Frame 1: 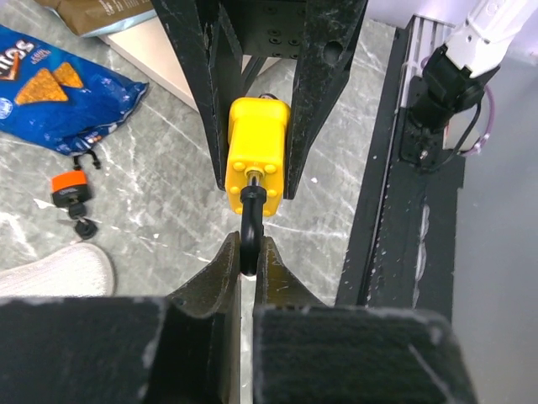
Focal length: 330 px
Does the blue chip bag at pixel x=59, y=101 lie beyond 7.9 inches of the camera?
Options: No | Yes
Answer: Yes
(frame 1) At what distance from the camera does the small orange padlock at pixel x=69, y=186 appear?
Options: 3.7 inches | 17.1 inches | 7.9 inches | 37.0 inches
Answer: 17.1 inches
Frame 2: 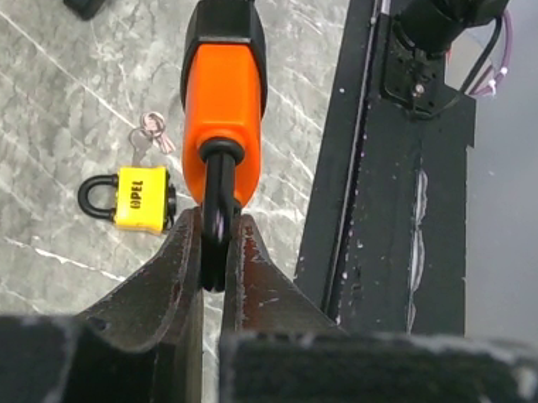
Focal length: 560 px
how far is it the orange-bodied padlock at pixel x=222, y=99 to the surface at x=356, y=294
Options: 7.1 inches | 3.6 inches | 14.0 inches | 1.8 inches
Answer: 14.0 inches
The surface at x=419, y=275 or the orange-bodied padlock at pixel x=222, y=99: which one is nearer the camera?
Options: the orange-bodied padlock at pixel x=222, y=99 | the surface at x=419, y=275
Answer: the orange-bodied padlock at pixel x=222, y=99
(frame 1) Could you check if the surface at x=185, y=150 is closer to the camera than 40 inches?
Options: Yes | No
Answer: Yes
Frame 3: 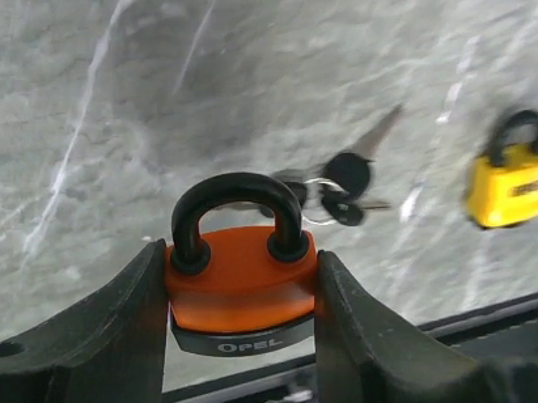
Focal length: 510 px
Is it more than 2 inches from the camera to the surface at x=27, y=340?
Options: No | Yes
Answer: Yes
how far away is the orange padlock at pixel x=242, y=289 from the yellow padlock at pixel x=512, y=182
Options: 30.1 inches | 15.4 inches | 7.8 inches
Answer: 7.8 inches
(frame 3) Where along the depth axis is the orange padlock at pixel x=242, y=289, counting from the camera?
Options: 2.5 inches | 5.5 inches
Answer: 5.5 inches
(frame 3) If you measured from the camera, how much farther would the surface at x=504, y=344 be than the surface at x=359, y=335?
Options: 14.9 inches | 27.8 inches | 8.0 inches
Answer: 14.9 inches
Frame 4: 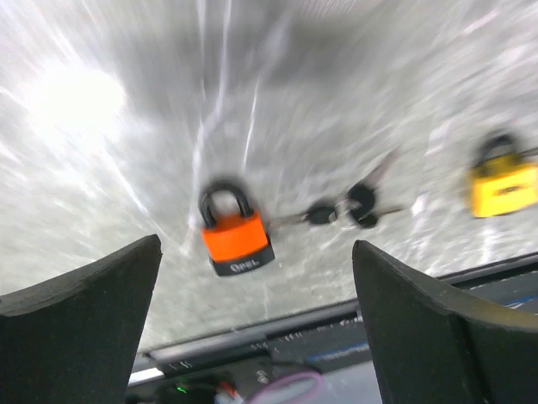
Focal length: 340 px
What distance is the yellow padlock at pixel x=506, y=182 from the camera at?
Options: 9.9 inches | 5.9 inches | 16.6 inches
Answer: 9.9 inches
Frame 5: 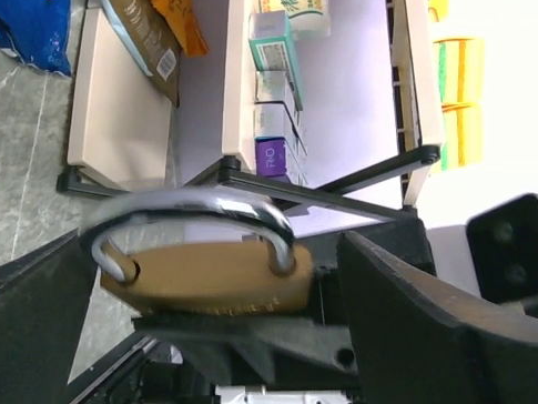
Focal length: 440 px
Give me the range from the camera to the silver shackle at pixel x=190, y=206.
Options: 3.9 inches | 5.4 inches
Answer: 3.9 inches
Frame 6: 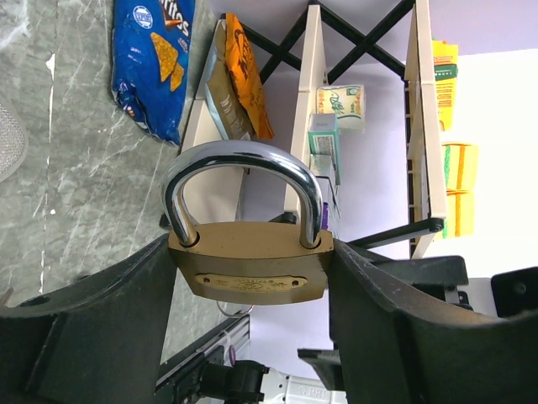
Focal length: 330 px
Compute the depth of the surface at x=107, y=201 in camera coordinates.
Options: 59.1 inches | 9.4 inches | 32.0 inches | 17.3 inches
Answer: 17.3 inches
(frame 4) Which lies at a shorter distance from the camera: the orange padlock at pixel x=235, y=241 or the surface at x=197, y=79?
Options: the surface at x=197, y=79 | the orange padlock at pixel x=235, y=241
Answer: the surface at x=197, y=79
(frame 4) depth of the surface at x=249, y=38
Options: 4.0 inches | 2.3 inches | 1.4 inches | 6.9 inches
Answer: 6.9 inches
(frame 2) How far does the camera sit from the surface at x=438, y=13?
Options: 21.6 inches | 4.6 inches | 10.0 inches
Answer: 21.6 inches
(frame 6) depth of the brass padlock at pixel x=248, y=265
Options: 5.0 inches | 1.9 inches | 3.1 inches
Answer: 5.0 inches
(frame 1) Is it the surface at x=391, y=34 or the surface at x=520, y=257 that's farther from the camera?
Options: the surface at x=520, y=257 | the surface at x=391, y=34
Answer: the surface at x=391, y=34
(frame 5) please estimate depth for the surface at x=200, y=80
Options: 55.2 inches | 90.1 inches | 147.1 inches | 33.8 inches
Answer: 33.8 inches
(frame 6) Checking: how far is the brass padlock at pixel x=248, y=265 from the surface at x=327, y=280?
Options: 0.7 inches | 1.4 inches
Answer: 1.4 inches
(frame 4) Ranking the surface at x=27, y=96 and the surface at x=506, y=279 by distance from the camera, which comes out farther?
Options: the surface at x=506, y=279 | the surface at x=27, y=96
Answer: the surface at x=506, y=279
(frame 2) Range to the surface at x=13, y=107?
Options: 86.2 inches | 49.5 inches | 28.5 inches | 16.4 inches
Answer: 16.4 inches
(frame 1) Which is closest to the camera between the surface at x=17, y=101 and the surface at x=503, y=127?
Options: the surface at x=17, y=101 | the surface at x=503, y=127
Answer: the surface at x=17, y=101
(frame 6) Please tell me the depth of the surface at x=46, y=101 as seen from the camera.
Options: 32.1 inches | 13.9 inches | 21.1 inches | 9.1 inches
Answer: 13.9 inches
